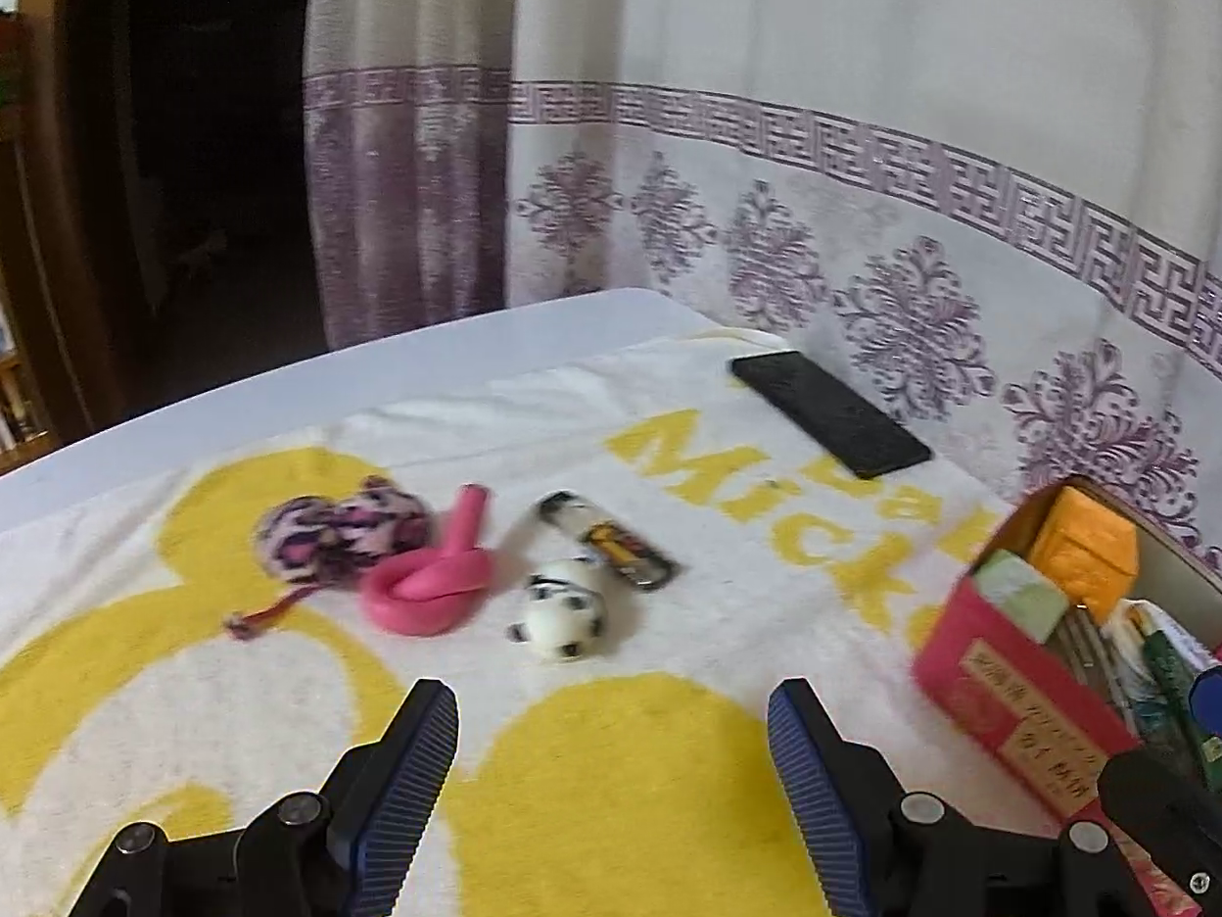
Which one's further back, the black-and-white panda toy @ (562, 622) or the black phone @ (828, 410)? the black phone
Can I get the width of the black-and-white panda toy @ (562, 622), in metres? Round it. ~0.04 m
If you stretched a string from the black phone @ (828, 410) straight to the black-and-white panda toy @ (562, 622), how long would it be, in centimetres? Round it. ~28 cm
